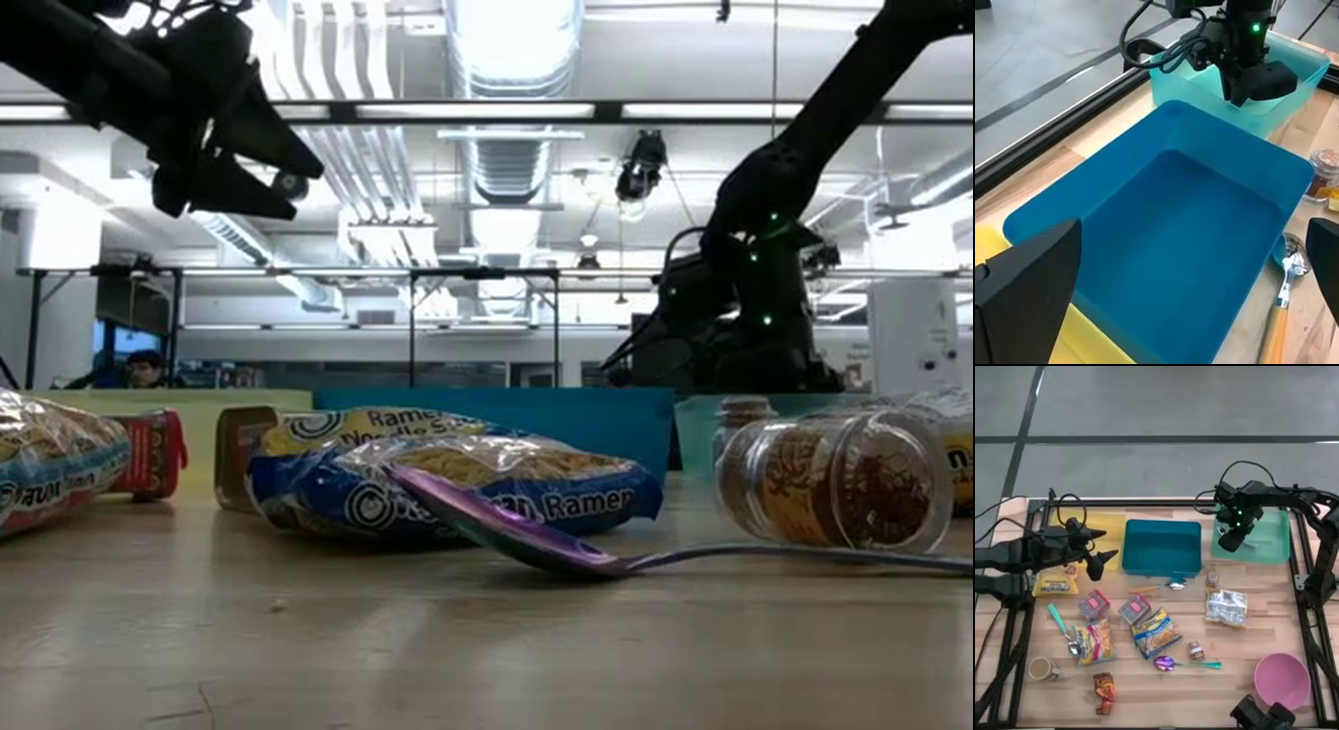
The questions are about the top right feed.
Right now, the blue bin near [1174, 232] is 26.5 centimetres from the gripper tips.
